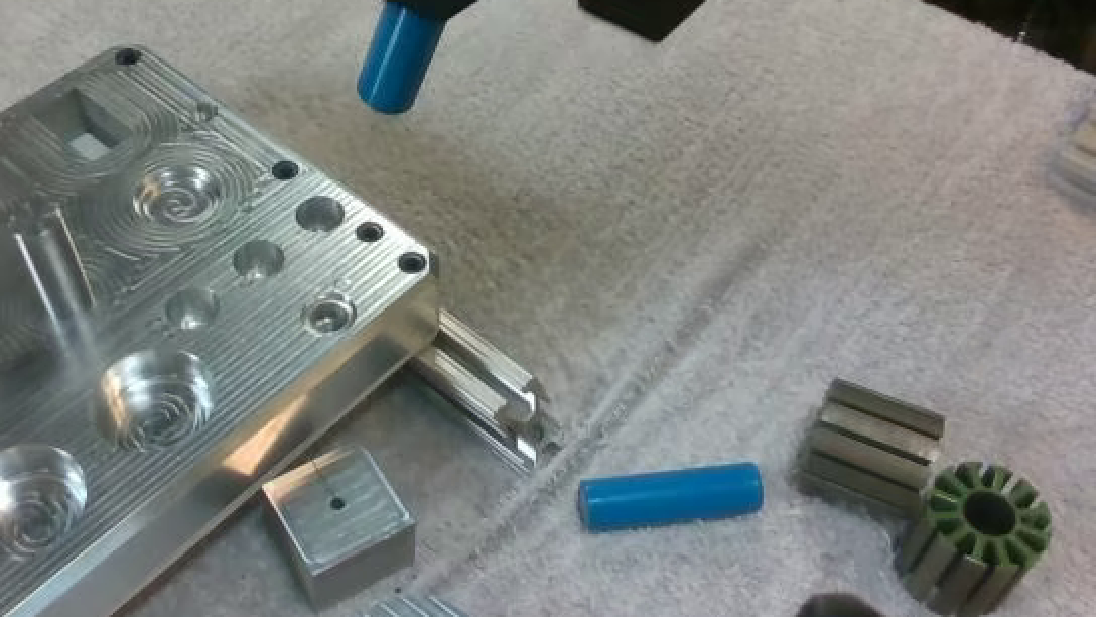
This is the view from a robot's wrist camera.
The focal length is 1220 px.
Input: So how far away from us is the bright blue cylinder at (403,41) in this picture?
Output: Approx. 32.5 centimeters.
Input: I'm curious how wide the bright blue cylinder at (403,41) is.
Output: Approx. 1.6 centimeters.
